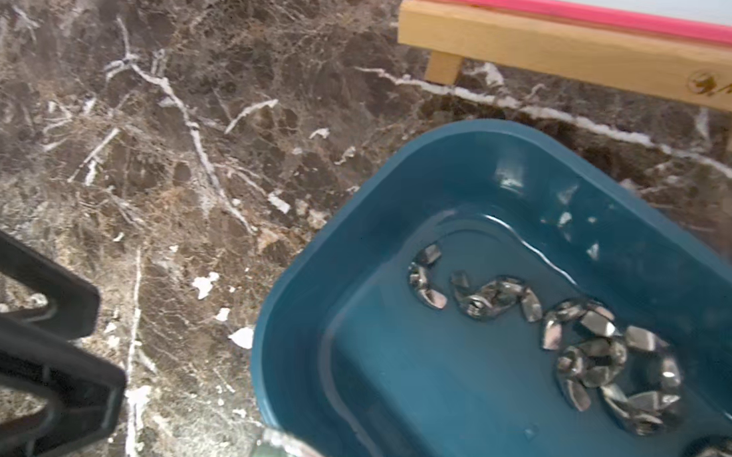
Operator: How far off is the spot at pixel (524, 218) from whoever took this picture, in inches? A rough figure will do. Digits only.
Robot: 10
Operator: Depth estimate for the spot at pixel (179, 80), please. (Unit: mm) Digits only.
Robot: 338
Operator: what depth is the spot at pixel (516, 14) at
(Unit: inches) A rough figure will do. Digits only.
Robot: 9
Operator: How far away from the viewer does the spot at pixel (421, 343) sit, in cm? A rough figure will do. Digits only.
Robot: 24
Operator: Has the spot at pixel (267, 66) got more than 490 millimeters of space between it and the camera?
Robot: No.
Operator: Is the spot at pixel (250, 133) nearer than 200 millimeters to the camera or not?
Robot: No.
